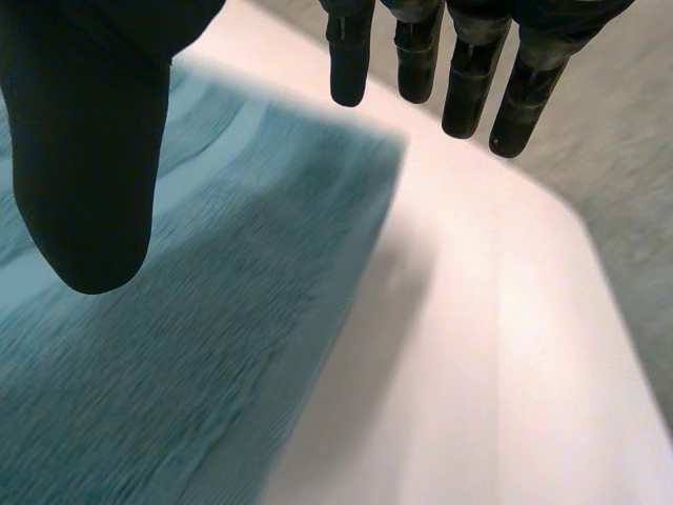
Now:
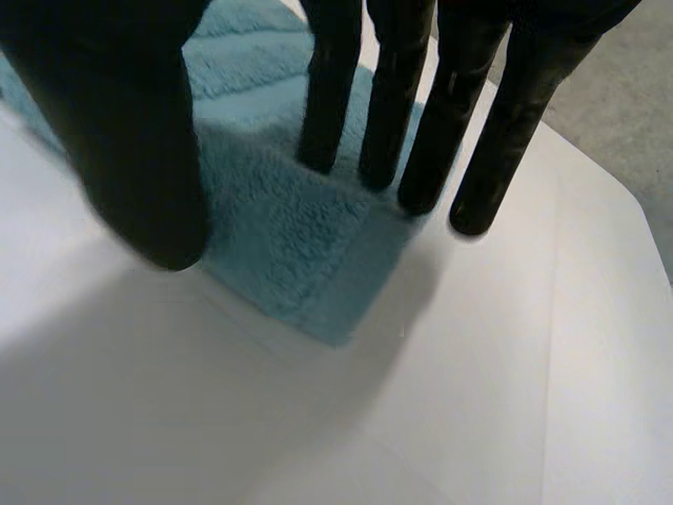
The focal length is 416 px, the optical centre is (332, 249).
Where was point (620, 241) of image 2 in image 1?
[566, 277]
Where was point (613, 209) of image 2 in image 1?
[555, 236]
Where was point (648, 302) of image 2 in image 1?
[600, 353]
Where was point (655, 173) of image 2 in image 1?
[592, 185]
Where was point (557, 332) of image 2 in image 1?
[503, 451]
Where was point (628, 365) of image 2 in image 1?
[587, 463]
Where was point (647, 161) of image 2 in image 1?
[582, 174]
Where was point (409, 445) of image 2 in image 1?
out of view
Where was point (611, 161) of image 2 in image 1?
[548, 177]
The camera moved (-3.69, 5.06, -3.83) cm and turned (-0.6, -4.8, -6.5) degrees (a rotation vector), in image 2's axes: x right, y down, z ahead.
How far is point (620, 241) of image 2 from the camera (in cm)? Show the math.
Match in image 1: (566, 277)
Lens distortion: small
With the camera's turn undone = (566, 277) rotated by (0.6, 4.8, 6.5) degrees = (609, 304)
Shift in y = 304 - 241 = 63 px
Pixels from centre = 304 - 249 = 55 px
Depth = (focal length × move down - pixels from centre × move ahead) / shift = (416 × 5.06 - 55 × (-3.83)) / 63 = (2104.96 - (-210.65)) / 63 = 2315.61 / 63 = 36.8 cm
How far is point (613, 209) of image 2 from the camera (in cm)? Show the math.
Match in image 1: (555, 236)
Lens distortion: small
With the camera's turn undone = (555, 236) rotated by (0.6, 4.8, 6.5) degrees = (602, 260)
Shift in y = 260 - 209 = 51 px
Pixels from centre = 260 - 249 = 11 px
Depth = (focal length × move down - pixels from centre × move ahead) / shift = (416 × 5.06 - 11 × (-3.83)) / 51 = (2104.96 - (-42.13)) / 51 = 2147.09 / 51 = 42.1 cm
